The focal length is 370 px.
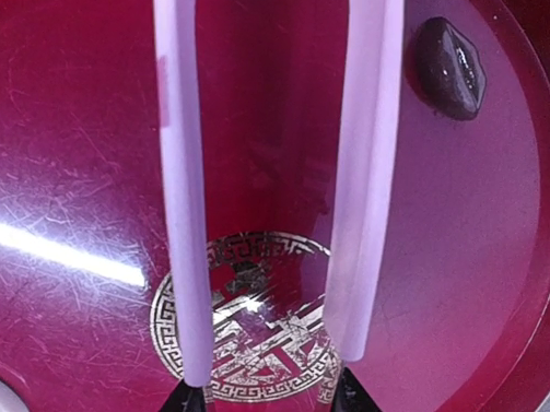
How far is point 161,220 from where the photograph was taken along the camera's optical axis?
10.2 cm

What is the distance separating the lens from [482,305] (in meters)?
0.134

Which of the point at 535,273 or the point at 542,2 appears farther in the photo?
the point at 535,273

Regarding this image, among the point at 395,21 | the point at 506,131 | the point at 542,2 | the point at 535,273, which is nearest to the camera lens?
the point at 395,21

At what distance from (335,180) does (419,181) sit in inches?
1.14

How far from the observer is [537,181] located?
122 mm

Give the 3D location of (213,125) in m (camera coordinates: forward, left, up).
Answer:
(0.097, 0.016, 0.022)

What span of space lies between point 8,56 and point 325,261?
114 mm

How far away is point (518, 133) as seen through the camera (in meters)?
0.114

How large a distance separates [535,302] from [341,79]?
5.48 inches

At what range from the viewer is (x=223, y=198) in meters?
0.103

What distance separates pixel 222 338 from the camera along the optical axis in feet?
0.382

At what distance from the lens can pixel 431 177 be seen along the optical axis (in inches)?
4.43

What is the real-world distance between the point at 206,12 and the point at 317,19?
0.100 ft

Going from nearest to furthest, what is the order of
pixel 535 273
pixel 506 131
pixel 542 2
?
pixel 542 2, pixel 506 131, pixel 535 273

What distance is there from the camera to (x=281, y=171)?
0.104 m

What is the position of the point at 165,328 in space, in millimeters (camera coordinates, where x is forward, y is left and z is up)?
(113, 35, -40)

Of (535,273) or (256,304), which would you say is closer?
(256,304)

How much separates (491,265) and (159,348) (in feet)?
0.417

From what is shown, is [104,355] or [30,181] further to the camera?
[104,355]

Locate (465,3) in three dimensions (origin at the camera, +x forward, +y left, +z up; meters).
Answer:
(0.097, -0.063, 0.065)

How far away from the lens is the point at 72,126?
0.090 metres

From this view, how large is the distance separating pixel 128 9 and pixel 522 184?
0.146 m
